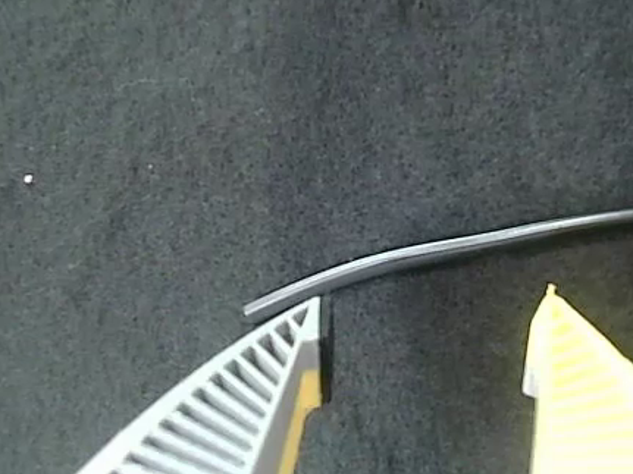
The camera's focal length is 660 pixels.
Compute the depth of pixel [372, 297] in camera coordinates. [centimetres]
Somewhere near 18.0 cm.
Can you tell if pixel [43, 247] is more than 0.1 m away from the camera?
Yes.
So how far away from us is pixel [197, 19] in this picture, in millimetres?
The camera is 215 mm from pixel [197, 19].
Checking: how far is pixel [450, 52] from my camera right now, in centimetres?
About 17.4 cm from the camera.
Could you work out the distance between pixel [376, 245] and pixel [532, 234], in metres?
That's roughly 0.042 m.
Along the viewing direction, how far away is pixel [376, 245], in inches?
Looks like 7.1 in.
